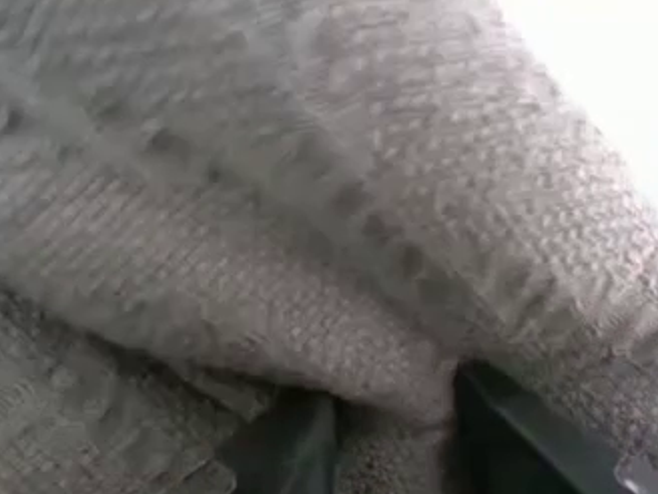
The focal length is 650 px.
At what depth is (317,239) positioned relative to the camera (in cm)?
8.6

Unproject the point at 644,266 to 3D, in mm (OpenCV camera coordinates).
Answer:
(44, 3, 90)

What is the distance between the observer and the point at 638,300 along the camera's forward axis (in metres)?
0.09

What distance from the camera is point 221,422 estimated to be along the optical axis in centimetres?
9.6

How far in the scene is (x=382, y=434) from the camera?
0.10m

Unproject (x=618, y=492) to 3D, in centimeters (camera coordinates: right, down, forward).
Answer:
(2.9, 2.5, 6.4)

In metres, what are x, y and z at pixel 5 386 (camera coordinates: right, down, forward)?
(-0.042, 0.018, 0.083)

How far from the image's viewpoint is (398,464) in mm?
97

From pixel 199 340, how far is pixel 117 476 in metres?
0.02

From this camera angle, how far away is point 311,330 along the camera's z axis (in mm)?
90

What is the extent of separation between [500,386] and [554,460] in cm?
2.4

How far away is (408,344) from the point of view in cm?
9.3

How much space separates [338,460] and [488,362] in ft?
0.09

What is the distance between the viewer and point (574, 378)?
0.306ft

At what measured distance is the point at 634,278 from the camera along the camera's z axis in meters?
0.09

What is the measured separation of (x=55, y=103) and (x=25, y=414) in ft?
0.13

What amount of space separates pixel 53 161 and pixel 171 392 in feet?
0.12

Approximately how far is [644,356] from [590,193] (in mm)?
25
